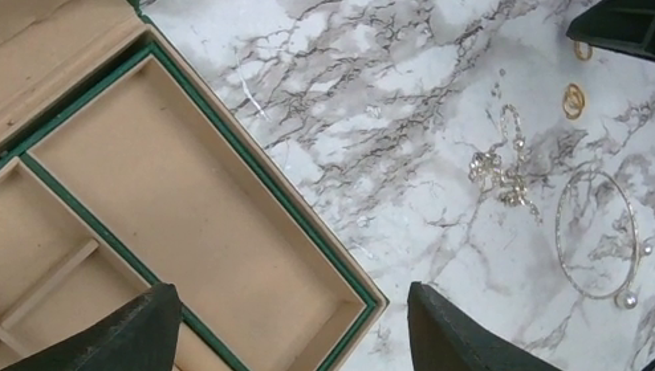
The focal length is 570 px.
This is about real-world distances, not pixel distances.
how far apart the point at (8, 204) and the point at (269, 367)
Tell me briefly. Best guess: 0.130 meters.
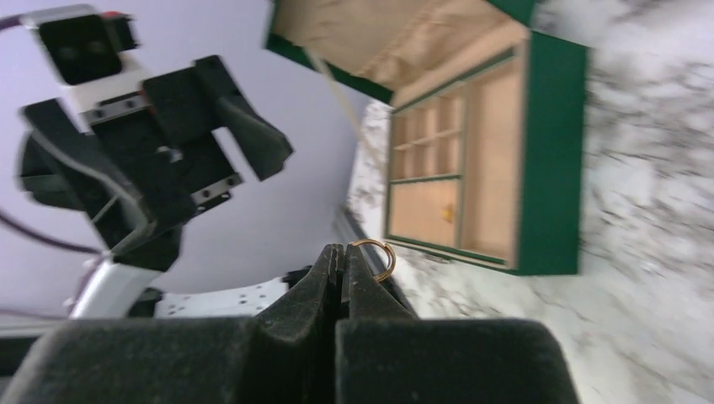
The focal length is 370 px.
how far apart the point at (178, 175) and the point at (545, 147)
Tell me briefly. Best guess: 0.261 meters.
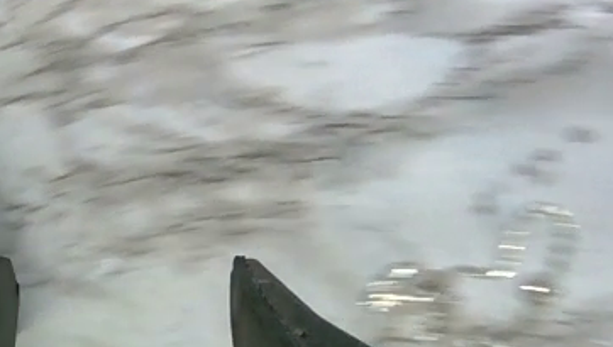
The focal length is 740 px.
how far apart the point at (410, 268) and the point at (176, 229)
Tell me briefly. Best guess: 0.082 meters.
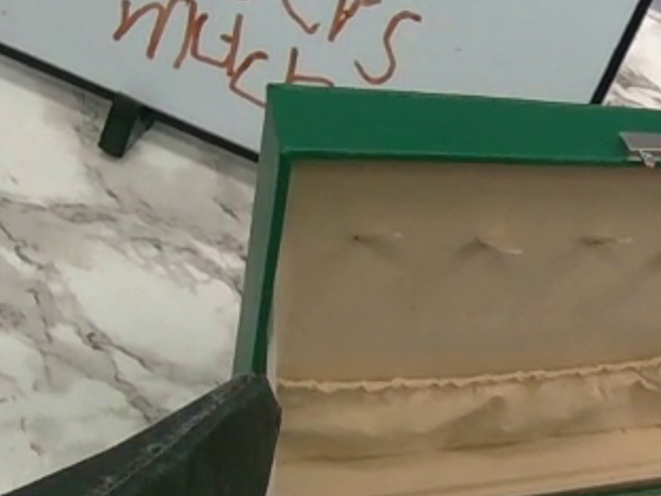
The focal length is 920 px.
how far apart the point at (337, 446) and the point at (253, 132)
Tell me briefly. Best guess: 0.188 meters.
